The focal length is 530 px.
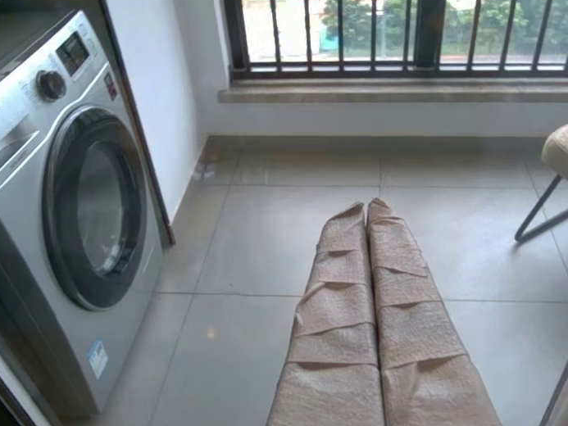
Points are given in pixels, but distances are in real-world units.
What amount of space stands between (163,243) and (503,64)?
4.812 ft

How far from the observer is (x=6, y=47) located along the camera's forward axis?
1.134 m

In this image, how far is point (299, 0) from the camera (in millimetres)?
2021

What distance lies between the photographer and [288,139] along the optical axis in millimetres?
2281

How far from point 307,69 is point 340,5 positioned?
0.289 meters

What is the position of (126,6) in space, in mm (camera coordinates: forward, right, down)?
(1550, -436, -573)

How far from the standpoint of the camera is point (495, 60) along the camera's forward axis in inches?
80.70

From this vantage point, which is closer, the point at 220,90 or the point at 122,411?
the point at 122,411

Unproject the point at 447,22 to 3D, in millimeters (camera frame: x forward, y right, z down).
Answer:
(1991, 620, -714)

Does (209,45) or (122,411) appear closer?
(122,411)

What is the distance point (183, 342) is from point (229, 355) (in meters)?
0.153

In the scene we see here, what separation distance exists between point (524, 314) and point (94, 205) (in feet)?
4.005

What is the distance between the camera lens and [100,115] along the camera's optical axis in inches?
50.20

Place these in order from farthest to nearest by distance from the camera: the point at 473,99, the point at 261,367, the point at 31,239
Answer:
the point at 473,99 → the point at 261,367 → the point at 31,239

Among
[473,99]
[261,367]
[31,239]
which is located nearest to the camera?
[31,239]

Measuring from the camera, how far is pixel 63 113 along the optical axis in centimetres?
116.0

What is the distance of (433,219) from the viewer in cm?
186.6

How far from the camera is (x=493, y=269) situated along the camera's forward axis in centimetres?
165.6

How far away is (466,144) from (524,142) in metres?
0.234

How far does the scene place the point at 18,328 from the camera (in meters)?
1.157

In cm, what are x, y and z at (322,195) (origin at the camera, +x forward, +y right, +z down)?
(202.0, 15.4, -5.9)

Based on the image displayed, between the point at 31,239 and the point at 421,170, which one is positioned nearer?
the point at 31,239

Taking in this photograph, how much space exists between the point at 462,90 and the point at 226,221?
1035mm
